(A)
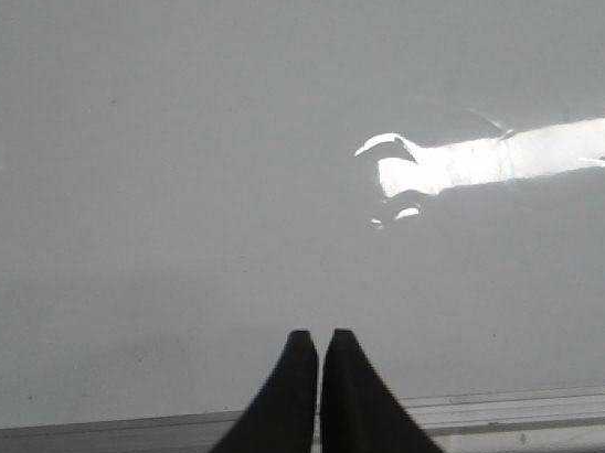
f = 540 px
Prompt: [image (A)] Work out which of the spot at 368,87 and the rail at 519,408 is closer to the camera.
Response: the rail at 519,408

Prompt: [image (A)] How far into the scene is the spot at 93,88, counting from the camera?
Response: 22.8 cm

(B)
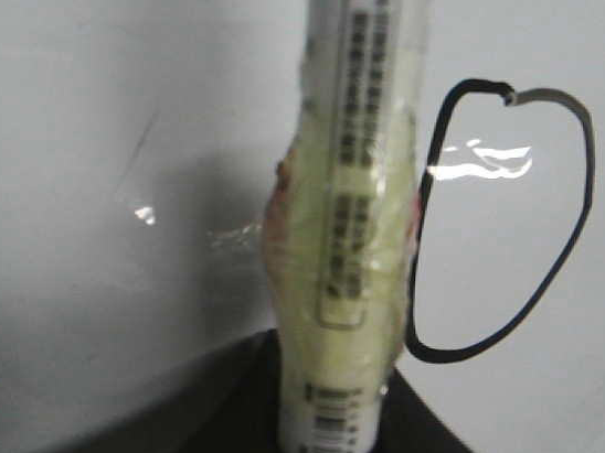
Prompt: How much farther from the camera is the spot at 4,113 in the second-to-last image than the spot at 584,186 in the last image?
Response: 6.6 cm

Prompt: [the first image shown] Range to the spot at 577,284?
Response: 17.9 cm

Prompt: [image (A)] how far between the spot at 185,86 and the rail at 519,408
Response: 17.0 cm

